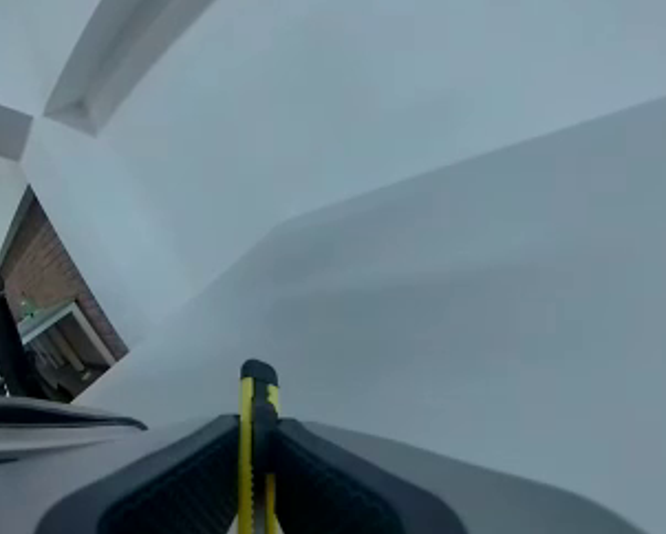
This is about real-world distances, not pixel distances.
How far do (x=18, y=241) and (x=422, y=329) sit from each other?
3.251 m

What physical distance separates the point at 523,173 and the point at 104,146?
51.75 inches

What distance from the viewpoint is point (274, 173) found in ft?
2.703

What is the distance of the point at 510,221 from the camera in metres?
0.345

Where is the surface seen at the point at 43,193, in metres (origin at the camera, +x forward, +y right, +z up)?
(1.066, -1.221, 0.316)

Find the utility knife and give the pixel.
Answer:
[256, 526]

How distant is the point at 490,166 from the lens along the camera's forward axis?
1.744 ft

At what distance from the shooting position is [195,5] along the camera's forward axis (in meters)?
0.650

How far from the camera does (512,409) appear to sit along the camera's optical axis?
165 millimetres

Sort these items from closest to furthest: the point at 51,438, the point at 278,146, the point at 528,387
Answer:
the point at 51,438 → the point at 528,387 → the point at 278,146

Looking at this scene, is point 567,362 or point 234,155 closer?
point 567,362

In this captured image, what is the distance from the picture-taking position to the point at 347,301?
350 mm

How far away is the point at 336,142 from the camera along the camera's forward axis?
719mm

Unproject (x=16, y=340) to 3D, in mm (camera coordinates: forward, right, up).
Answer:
(1050, -1374, -350)

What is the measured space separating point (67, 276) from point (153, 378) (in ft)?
7.259

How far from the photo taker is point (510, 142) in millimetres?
585

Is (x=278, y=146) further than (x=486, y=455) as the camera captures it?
Yes

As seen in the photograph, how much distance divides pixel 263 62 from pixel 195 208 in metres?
0.521
